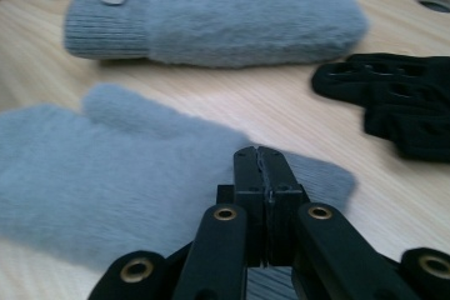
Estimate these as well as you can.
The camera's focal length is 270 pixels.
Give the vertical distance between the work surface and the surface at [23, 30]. 0 in
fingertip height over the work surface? 2 in
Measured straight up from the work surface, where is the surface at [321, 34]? 1 in
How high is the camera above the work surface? 6 in
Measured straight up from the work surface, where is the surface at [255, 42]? 1 in
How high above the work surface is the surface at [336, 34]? 1 in
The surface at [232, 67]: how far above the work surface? 0 in
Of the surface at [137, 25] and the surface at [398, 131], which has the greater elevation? The surface at [137, 25]
